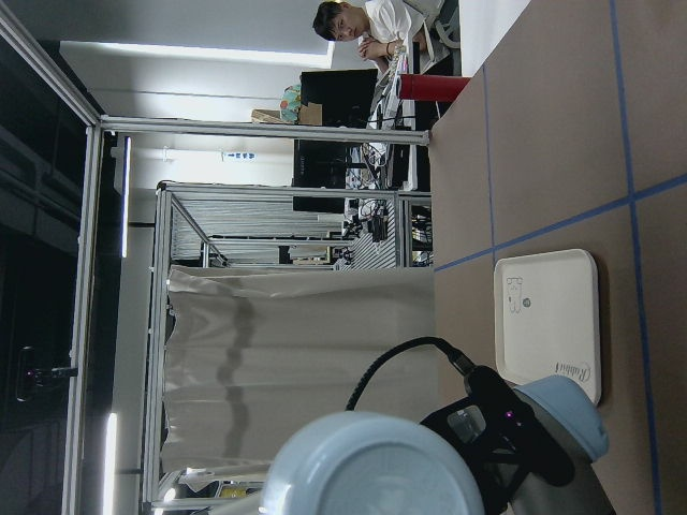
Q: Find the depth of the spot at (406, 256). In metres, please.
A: ~2.014 metres.
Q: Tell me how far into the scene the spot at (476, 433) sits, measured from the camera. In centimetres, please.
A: ~39.6 centimetres.
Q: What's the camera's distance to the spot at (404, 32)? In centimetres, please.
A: ~240.5 centimetres.
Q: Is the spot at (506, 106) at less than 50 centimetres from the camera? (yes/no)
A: No.
